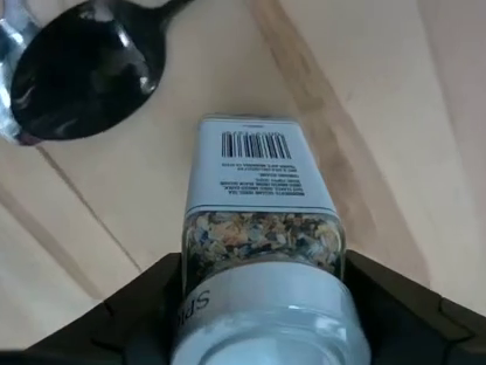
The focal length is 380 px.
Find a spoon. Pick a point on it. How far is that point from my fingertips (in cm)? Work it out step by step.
Where the fingertips would meet: pixel (267, 273), depth ≈ 10.9 cm
Spoon: pixel (70, 76), depth ≈ 14.8 cm
Forward = object depth - fingertip depth = 14.8 - 10.9 = 3.9 cm
Right of the fingertips ≈ -7.3 cm
Down from the fingertips ≈ -7.0 cm
Straight-line distance = sqrt(forward^2 + right^2 + down^2) = sqrt(3.9^2 + (-7.3)^2 + (-7.0)^2) = 10.8 cm
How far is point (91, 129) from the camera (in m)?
0.158
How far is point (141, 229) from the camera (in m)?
0.207
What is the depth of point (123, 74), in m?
0.151
